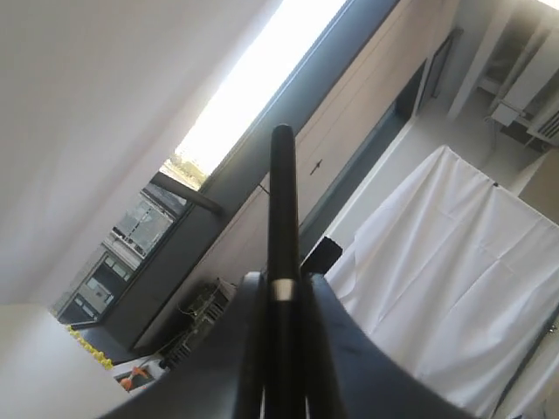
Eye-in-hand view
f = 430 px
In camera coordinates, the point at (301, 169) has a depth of 98 inches.
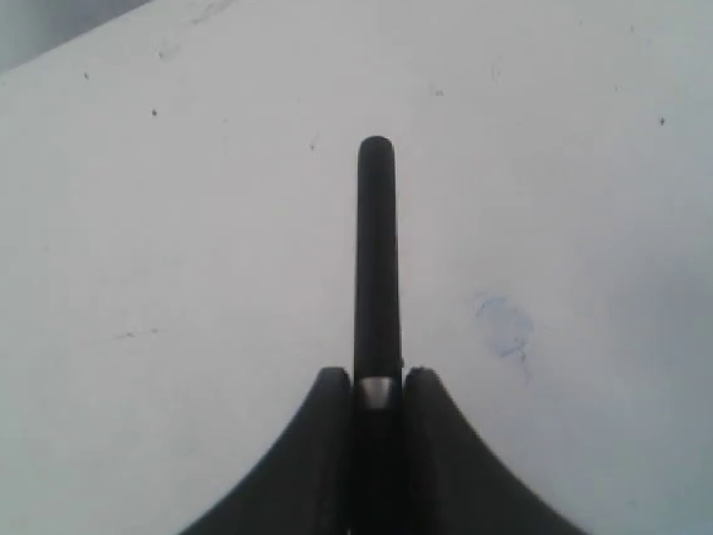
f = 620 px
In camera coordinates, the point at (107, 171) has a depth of 10 inches.
